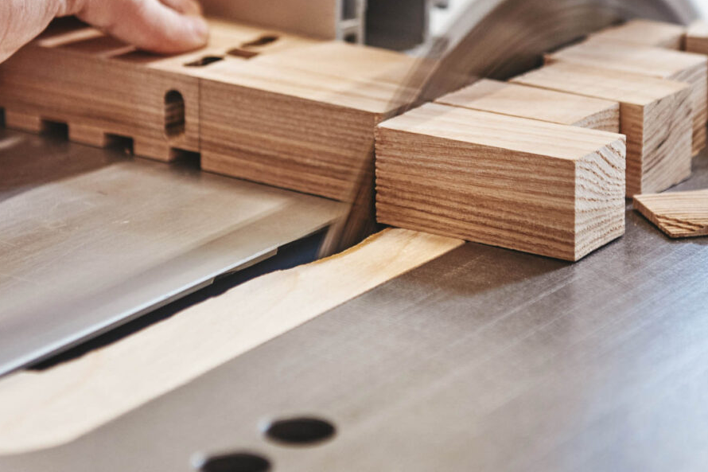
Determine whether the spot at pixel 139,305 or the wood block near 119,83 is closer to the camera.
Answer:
spot at pixel 139,305
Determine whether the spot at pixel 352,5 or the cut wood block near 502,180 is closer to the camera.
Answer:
cut wood block near 502,180
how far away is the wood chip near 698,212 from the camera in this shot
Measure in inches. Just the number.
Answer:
22.6
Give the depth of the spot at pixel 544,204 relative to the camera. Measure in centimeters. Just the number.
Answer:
54.4
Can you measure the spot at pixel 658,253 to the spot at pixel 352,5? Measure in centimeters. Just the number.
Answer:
18.6
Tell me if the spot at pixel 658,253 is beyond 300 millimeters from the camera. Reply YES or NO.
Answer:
YES.
